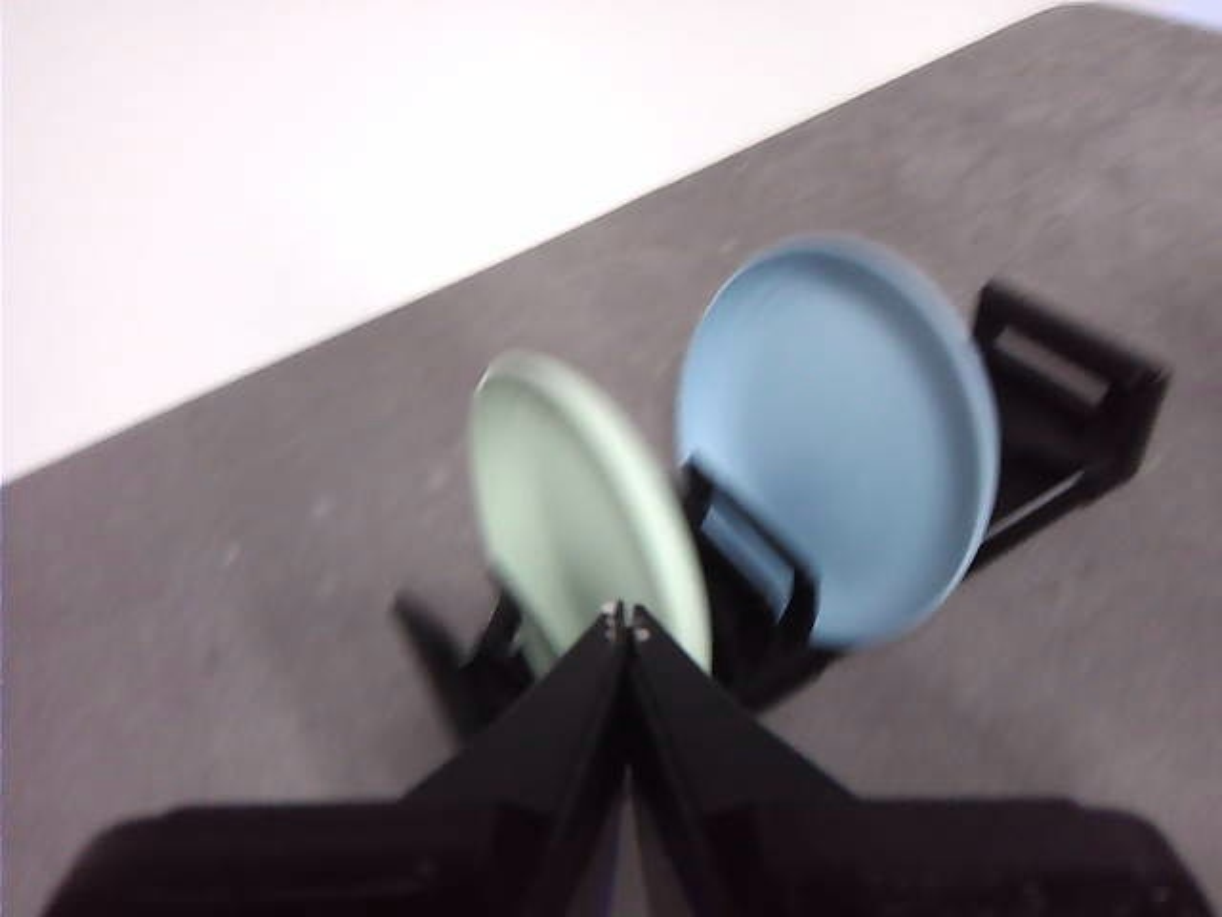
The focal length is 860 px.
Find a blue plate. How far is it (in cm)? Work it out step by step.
Location: (837, 409)
Opposite edges: (735, 275), (960, 577)
Apparent size = √((960 − 735)² + (577 − 275)²) = 377 px
True size ≈ 18.2 cm
Depth = focal length × true size ÷ apparent size = 860 × 18.2 ÷ 377 = 41.5 cm
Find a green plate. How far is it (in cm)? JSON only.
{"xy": [583, 526], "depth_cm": 41.6}
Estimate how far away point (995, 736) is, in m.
0.41
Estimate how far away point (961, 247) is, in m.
0.67
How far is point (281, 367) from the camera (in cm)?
72.8
